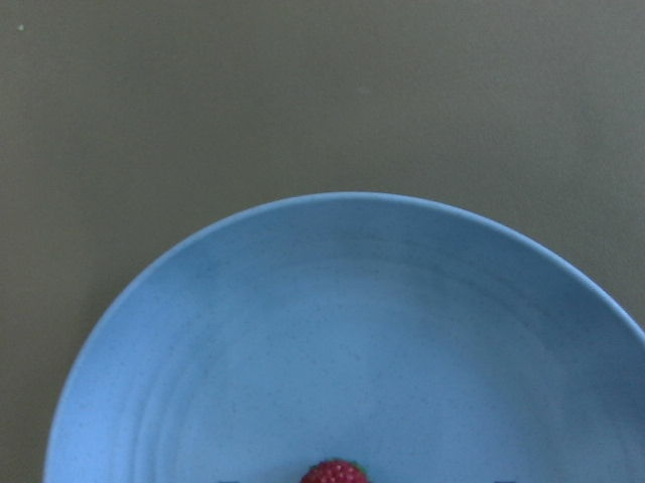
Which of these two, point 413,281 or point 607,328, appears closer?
point 607,328

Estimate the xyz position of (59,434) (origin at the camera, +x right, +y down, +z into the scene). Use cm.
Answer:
(-10.0, 7.4, 17.5)

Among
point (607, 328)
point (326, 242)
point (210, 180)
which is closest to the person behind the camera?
point (607, 328)

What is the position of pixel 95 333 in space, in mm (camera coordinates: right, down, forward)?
(-85, 35, 173)

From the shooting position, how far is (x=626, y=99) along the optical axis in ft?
0.553

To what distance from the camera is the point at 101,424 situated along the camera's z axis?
182 millimetres

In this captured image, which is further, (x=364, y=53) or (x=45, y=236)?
(x=45, y=236)

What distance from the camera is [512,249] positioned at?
15.3 centimetres

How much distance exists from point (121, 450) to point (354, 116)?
0.163 metres

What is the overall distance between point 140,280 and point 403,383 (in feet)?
0.347

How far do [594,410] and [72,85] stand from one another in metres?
0.246

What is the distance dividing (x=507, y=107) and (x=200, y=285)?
135mm

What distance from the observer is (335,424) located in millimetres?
182

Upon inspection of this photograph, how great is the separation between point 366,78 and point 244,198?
0.069m

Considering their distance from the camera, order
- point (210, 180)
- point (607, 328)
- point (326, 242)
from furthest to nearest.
point (210, 180)
point (326, 242)
point (607, 328)

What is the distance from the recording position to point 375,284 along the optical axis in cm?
17.9

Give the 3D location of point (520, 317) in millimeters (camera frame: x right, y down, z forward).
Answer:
(70, 28, 166)

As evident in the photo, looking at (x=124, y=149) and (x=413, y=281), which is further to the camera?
(x=124, y=149)

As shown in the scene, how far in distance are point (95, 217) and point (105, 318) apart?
0.179 feet

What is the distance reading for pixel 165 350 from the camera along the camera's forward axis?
0.605 feet

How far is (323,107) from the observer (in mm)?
188

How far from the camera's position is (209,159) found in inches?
7.73

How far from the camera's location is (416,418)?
17.7 cm
